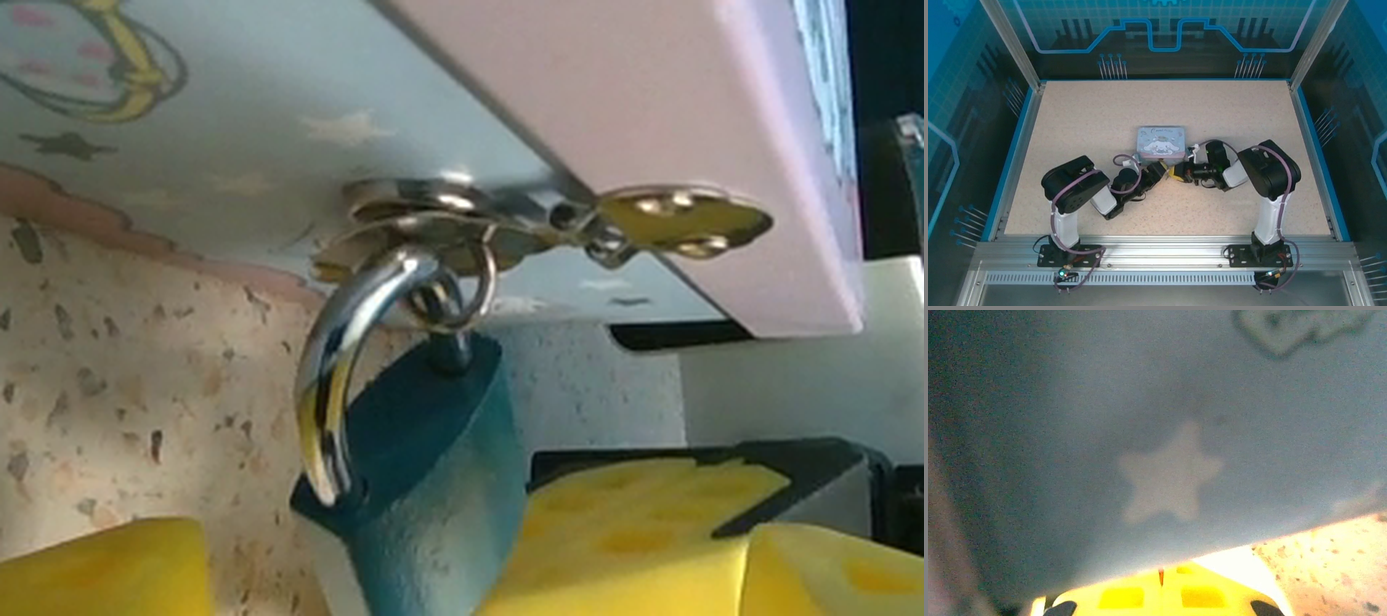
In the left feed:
Question: Camera frame question: should the TCP go up or down to point at the metal hasp near column 460, row 211?
Answer: up

Question: Report the horizontal and vertical correction that brings the gripper in line with the padlock near column 420, row 503. [cm]
Answer: left: 0.5 and up: 0.7

